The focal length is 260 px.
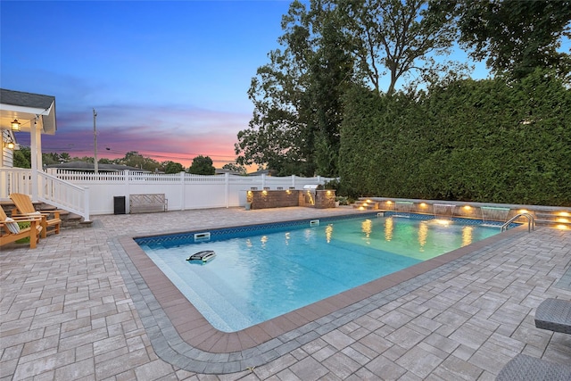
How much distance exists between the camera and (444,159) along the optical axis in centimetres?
1157

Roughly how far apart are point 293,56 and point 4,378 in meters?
22.0

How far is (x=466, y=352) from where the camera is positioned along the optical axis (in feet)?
7.05

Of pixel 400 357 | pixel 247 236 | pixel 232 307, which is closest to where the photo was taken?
pixel 400 357

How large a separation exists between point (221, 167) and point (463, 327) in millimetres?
63637

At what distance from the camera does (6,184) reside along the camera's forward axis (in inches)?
290

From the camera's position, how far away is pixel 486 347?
7.26ft

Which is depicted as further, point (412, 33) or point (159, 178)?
point (412, 33)

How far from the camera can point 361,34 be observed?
53.4 feet

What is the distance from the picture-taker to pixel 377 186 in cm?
1423

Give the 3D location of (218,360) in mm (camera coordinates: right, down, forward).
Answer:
(-519, 1314, 2021)

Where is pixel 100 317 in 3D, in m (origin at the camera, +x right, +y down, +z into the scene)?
(-1.88, 1.29, 2.66)

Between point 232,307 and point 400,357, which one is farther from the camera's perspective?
point 232,307

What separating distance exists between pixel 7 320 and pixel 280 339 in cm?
270

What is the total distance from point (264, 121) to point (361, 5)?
10371 millimetres

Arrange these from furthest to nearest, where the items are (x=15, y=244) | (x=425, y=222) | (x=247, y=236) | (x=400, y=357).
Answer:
1. (x=425, y=222)
2. (x=247, y=236)
3. (x=15, y=244)
4. (x=400, y=357)

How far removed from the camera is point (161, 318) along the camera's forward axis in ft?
8.60

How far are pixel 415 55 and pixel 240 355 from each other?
1900cm

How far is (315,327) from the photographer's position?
2.50 metres

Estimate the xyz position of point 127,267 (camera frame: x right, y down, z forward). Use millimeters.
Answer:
(-2513, 1218, 4160)

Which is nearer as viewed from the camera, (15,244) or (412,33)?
(15,244)

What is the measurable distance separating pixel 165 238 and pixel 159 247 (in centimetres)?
38

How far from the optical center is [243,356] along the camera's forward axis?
81.5 inches
